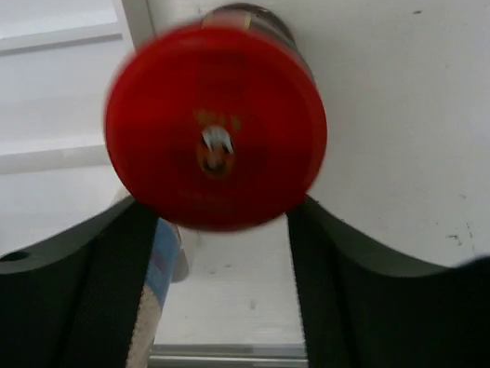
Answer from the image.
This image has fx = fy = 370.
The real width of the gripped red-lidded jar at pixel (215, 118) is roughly 2.5 inches.
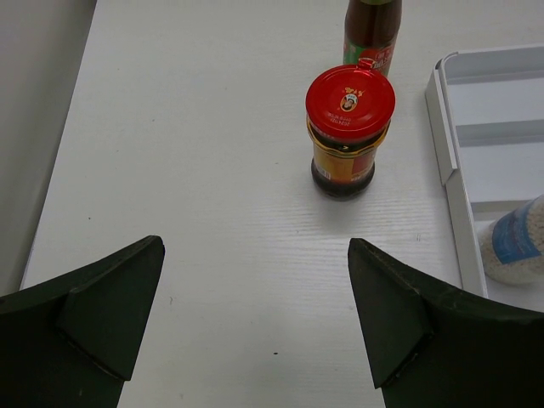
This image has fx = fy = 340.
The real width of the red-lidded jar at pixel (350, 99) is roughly 2.4 inches.
